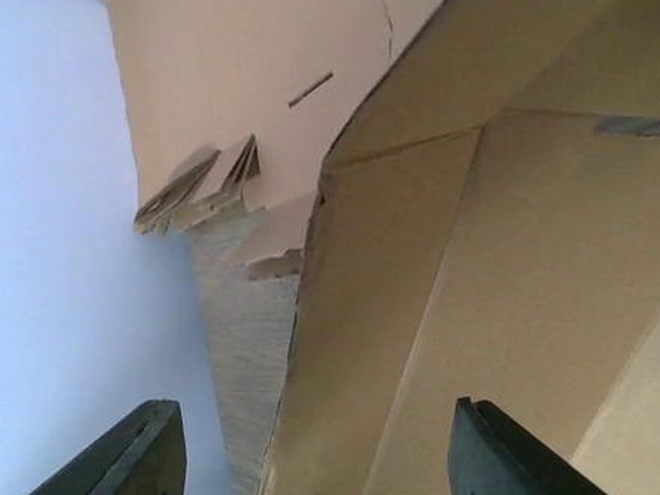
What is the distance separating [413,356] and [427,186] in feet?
0.154

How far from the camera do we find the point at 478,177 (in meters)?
0.116

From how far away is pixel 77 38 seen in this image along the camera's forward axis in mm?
681

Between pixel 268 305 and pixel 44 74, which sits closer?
pixel 268 305

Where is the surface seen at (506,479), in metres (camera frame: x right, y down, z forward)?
(0.022, 0.029, 0.074)

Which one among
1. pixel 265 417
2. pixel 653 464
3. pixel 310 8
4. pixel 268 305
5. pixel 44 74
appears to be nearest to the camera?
pixel 653 464

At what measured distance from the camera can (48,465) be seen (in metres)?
0.605

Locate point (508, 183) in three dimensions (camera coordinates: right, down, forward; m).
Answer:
(0.037, -0.013, 0.121)

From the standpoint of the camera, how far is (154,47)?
1.953 ft

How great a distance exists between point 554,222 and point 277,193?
0.309 meters

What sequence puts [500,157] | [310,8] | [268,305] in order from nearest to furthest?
1. [500,157]
2. [310,8]
3. [268,305]

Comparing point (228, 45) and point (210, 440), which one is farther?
point (210, 440)

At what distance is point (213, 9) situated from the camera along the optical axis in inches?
18.55

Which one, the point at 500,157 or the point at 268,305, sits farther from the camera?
the point at 268,305

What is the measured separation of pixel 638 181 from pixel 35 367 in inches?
24.51

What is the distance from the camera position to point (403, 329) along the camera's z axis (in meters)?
0.129

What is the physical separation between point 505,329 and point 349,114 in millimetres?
213

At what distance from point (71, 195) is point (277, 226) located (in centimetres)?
38.1

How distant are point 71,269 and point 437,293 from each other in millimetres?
601

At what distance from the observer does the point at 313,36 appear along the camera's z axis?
358 millimetres

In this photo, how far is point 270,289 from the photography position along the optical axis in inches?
18.94

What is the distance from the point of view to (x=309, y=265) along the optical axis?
0.100 meters

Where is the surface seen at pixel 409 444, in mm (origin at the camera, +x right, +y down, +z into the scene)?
(21, 53, 159)
